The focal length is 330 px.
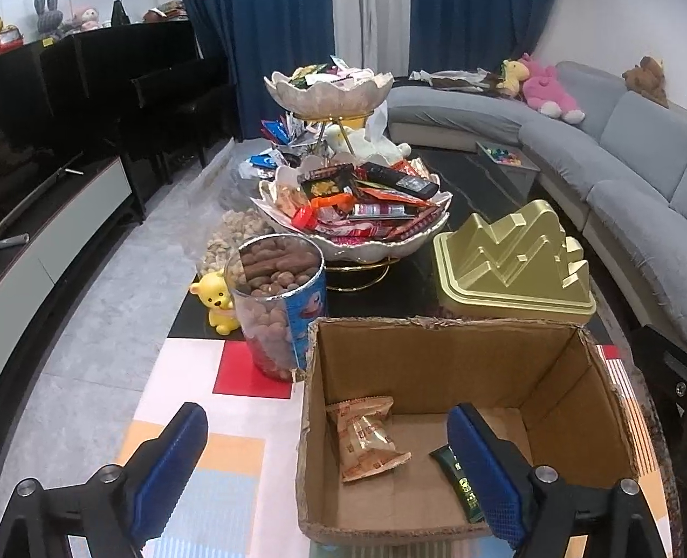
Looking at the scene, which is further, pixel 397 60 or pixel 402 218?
pixel 397 60

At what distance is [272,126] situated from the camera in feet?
2.518

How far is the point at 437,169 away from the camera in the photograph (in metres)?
0.814

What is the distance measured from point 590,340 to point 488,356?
0.311ft

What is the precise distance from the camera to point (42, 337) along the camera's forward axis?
851 millimetres

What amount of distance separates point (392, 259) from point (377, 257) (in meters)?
0.034

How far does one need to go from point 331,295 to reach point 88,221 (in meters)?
1.211

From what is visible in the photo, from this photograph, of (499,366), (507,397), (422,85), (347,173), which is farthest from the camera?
(422,85)

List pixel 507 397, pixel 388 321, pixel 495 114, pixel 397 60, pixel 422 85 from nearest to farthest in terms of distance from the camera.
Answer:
1. pixel 388 321
2. pixel 507 397
3. pixel 495 114
4. pixel 422 85
5. pixel 397 60

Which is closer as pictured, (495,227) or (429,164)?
(495,227)

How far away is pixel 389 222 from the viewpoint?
42.4 cm

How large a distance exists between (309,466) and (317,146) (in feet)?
2.398

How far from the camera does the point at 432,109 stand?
1549 millimetres

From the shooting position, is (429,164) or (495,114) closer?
(429,164)

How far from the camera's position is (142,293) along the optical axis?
3.548 ft

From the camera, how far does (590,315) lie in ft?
1.018

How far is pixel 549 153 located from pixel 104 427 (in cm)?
197.7

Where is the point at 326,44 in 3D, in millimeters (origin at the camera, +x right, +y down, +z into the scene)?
(-94, -1671, 1919)

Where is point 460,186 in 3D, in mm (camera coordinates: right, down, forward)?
(281, -228, 748)

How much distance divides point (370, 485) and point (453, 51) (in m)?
2.680

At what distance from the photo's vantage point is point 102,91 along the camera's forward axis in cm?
112.1

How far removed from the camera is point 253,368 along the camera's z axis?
378mm

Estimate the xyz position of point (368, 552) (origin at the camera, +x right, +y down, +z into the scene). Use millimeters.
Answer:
(26, 243, 223)
